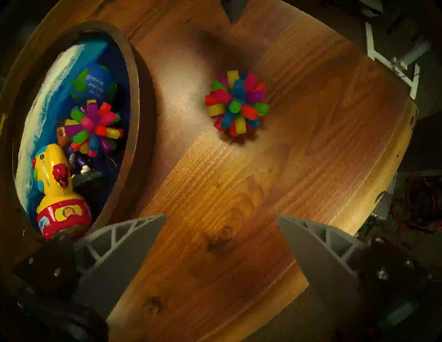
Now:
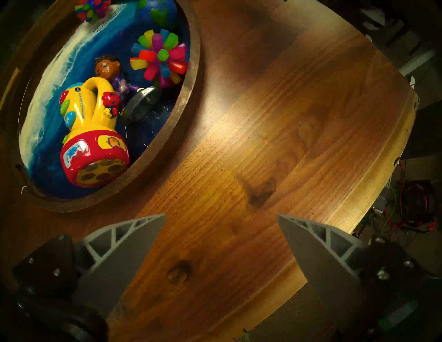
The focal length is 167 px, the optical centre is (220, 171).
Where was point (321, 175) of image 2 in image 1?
hidden
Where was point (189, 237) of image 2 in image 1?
[156, 279]
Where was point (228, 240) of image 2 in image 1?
[190, 282]
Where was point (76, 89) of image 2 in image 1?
[41, 156]
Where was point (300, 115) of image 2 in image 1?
[256, 158]
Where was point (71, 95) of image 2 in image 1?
[38, 162]
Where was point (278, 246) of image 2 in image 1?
[238, 289]
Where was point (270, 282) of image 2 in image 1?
[232, 317]
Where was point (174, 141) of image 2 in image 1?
[130, 196]
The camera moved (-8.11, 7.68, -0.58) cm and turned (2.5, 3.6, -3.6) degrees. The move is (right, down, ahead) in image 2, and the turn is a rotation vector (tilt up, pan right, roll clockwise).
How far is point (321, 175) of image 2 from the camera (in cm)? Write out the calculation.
Match in image 1: hidden, so can't triangulate
Estimated depth ≈ 23.1 cm
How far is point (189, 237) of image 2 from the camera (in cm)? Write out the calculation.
Match in image 1: (156, 279)
Lens distortion: too large to triangulate
Estimated depth ≈ 23.3 cm
